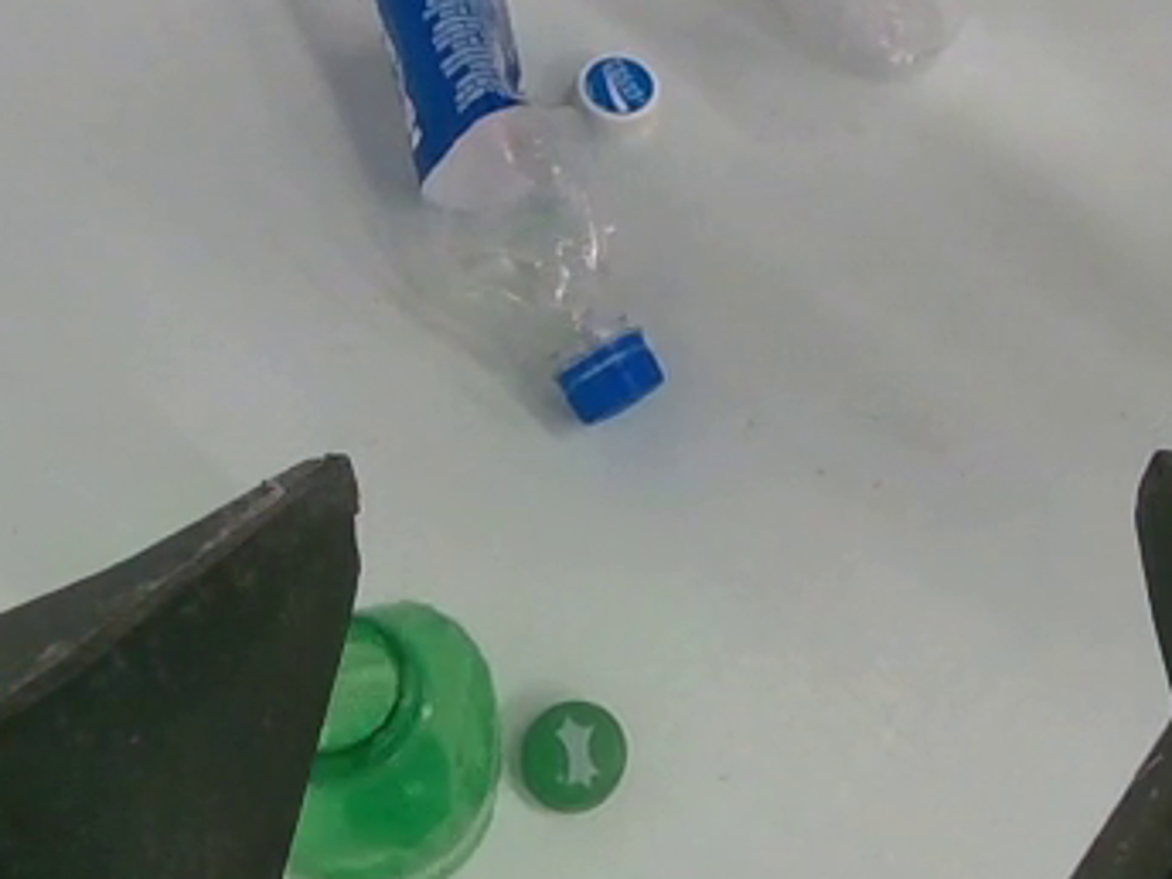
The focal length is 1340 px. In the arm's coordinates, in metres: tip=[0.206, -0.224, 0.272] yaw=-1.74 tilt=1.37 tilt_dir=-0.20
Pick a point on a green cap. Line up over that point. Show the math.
Green cap: at (574, 751)
Going straight down, the gripper lands at: (605, 817)
Error right in the image ≈ -0.010 m
Error up in the image ≈ 0.016 m
Image right, in the arm's axes = (cos(yaw), sin(yaw)) = (cos(-1.74), sin(-1.74)) = (-0.168, -0.986)
Image up, in the arm's axes = (-sin(yaw), cos(yaw)) = (0.986, -0.168)
Move = error right * image right + error up * image up = -0.010 * (-0.168, -0.986) + 0.016 * (0.986, -0.168) = (0.017, 0.007) m
New position = tip + move = (0.206, -0.224) + (0.017, 0.007) = (0.223, -0.217) m
Distance to move = sqrt(0.017^2 + 0.007^2) = 0.018 m
Lined up already (within 0.02 m)? 0.018 < 0.02, so yes
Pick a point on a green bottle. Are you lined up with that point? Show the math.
Green bottle: at (407, 758)
Going straight down, the gripper lands at: (605, 817)
Error right in the image ≈ -0.045 m
Error up in the image ≈ -0.009 m (measured in the arm's xy plane; from this camera angle, the point appears above the landing spot)
Image right, in the arm's axes = (cos(yaw), sin(yaw)) = (cos(-1.74), sin(-1.74)) = (-0.168, -0.986)
Image up, in the arm's axes = (-sin(yaw), cos(yaw)) = (0.986, -0.168)
Move = error right * image right + error up * image up = -0.045 * (-0.168, -0.986) + (-0.009) * (0.986, -0.168) = (-0.001, 0.046) m
New position = tip + move = (0.206, -0.224) + (-0.001, 0.046) = (0.205, -0.178) m
Distance to move = sqrt((-0.001)^2 + 0.046^2) = 0.046 m
Lined up (within 0.02 m)? 0.046 >= 0.02, so no
